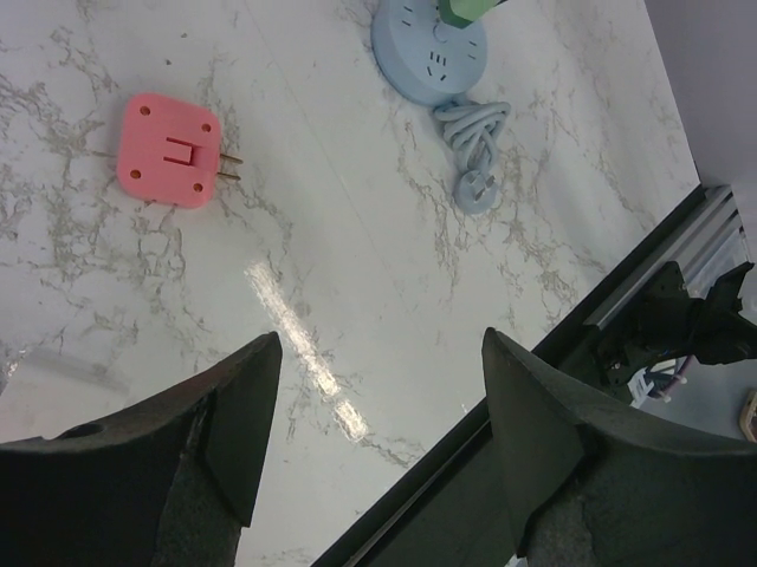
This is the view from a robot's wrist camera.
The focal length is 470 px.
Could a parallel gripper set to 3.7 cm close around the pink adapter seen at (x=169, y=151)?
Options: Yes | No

No

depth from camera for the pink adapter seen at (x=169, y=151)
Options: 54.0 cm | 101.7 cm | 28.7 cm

28.7 cm

